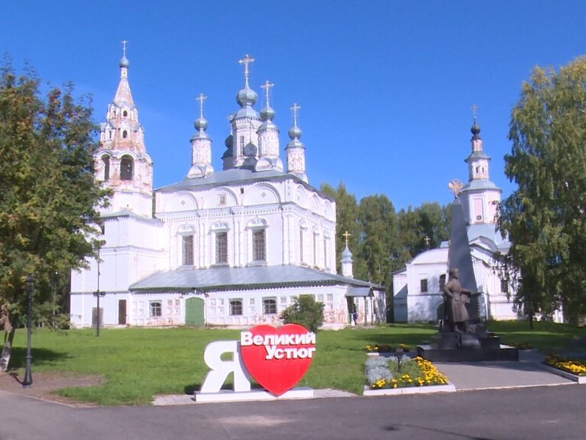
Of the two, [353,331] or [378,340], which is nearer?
[378,340]

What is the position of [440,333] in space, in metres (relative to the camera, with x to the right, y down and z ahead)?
(4.09, 3.15, 18.58)

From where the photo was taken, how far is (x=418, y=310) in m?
53.3

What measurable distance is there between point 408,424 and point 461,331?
8.87 m

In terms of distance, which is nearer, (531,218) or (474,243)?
(531,218)

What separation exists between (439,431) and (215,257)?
39.4 m

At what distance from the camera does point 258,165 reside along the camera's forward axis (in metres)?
50.4

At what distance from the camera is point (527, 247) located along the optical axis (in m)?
24.4

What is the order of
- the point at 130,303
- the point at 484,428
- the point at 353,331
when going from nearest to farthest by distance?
the point at 484,428 < the point at 353,331 < the point at 130,303

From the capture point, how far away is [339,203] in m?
65.2

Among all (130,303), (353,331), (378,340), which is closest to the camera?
(378,340)

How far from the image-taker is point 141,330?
4024 cm

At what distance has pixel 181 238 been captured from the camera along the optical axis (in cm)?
4931

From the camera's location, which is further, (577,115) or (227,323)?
(227,323)

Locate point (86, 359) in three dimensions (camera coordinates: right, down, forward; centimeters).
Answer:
(-641, 433, 2043)

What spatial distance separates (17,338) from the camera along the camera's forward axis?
30.7m

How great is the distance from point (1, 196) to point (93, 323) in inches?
1240

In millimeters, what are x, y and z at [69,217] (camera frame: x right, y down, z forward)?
(-5755, -69, 16884)

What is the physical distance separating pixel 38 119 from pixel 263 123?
3643 cm

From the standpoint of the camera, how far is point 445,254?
53.2 metres

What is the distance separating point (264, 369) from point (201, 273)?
34602mm

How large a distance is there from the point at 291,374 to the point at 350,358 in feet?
23.4

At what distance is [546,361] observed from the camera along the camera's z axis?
54.6ft
